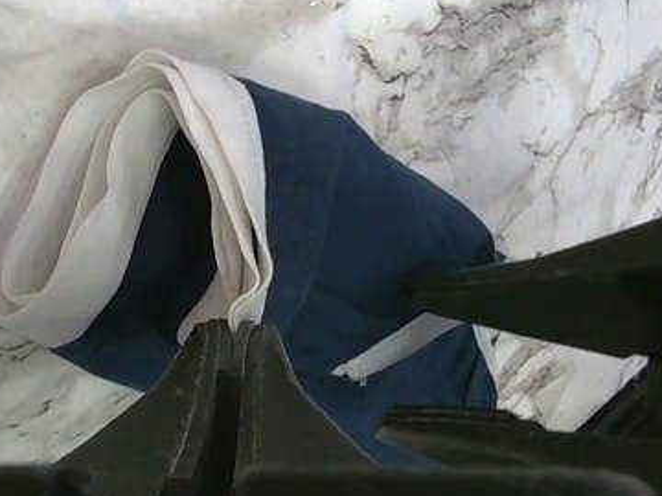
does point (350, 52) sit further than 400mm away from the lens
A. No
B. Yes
A. No
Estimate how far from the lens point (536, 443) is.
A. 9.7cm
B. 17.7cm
B. 17.7cm
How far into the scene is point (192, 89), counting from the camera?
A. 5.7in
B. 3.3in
A. 5.7in
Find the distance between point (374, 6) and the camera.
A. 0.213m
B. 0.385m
A. 0.213m
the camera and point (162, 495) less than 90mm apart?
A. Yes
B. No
A. Yes
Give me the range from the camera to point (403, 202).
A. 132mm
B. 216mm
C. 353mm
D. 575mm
B. 216mm
